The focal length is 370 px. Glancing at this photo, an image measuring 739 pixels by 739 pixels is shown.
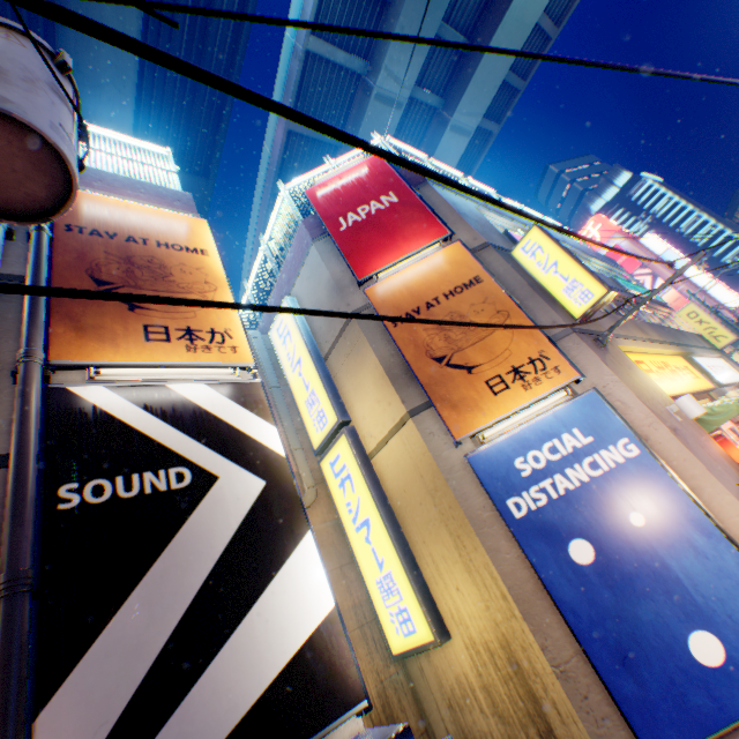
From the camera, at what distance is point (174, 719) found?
3.11 m

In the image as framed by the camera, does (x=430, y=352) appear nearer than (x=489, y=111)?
Yes

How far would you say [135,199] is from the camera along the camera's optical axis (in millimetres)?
8000

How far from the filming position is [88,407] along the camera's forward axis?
445 cm

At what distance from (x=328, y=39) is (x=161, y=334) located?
19.6 meters

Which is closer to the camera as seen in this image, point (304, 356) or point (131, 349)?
point (131, 349)

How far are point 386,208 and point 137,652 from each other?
10138 mm

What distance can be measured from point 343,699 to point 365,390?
18.6 feet

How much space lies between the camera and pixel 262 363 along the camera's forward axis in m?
11.3

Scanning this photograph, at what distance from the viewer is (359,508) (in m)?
8.34

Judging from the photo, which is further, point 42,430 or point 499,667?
point 499,667

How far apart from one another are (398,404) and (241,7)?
20266mm

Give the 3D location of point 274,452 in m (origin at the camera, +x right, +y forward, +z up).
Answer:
(-1.36, 5.26, -1.17)

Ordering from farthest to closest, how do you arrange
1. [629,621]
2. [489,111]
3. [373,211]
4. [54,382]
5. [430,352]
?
[489,111], [373,211], [430,352], [629,621], [54,382]

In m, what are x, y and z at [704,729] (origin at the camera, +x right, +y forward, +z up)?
(4.14, 4.56, -4.44)

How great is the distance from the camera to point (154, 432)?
15.2 feet

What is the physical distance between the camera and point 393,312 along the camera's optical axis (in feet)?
28.0

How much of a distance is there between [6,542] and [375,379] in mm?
6237

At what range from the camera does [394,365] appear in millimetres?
8133

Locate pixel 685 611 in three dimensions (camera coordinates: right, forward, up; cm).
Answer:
(435, 509, -333)

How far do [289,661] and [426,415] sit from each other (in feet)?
15.3

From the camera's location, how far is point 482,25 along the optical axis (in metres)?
19.6

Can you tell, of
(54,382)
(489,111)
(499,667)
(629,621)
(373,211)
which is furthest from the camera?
(489,111)
